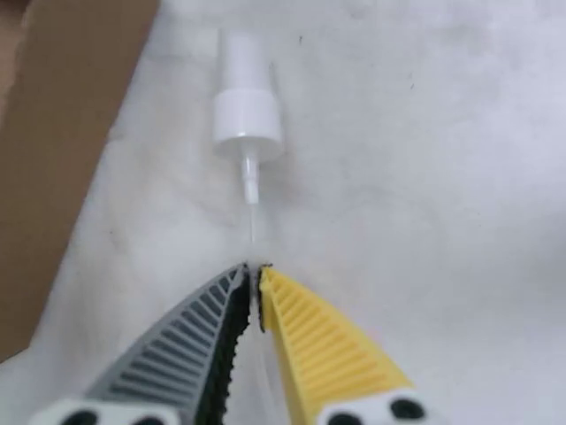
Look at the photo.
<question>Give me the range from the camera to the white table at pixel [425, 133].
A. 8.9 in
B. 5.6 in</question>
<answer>B. 5.6 in</answer>
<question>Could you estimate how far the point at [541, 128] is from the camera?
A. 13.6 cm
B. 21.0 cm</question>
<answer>A. 13.6 cm</answer>
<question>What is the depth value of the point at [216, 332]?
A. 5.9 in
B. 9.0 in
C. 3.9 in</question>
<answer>C. 3.9 in</answer>
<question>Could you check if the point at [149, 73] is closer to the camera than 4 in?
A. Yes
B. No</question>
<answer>B. No</answer>
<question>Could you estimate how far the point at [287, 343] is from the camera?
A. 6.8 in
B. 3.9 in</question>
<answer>B. 3.9 in</answer>
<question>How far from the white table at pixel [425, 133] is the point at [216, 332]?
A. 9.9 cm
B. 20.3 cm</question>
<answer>A. 9.9 cm</answer>
